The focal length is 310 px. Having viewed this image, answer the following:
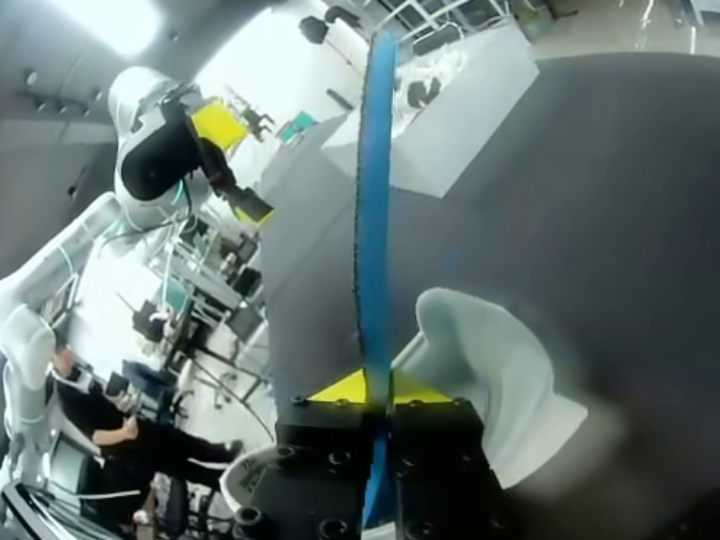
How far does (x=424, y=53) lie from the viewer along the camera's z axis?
1133 mm

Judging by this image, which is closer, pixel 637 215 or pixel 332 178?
pixel 637 215

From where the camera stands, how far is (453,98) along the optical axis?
327mm

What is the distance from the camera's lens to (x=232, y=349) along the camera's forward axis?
2103mm

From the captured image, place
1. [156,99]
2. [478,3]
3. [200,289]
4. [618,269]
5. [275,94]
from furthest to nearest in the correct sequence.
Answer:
[275,94] > [478,3] > [200,289] > [156,99] > [618,269]

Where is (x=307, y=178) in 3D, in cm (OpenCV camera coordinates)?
(-19.8, -33.5, 109.9)

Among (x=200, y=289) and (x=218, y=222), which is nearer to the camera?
(x=200, y=289)

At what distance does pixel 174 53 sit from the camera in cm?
313.5

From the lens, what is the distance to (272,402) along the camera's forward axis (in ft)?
6.393

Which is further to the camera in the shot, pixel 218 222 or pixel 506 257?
pixel 218 222

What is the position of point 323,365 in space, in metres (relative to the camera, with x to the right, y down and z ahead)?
(-0.046, 0.118, 0.368)

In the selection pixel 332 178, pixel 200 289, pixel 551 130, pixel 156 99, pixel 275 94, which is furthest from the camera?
pixel 275 94

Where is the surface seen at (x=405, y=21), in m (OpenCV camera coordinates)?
(0.617, -3.846, 3.595)

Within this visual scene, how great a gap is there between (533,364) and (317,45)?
5.108 m

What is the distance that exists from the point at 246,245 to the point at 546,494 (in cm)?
356.7

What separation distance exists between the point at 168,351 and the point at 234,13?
462.7 centimetres

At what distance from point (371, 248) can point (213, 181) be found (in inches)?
10.82

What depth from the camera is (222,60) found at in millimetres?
3503

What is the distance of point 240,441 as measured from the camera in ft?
6.559

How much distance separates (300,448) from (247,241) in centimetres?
357.0

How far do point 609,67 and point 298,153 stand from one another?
1.751 metres

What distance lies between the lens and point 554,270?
204 millimetres

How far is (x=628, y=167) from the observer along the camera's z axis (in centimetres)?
17.9
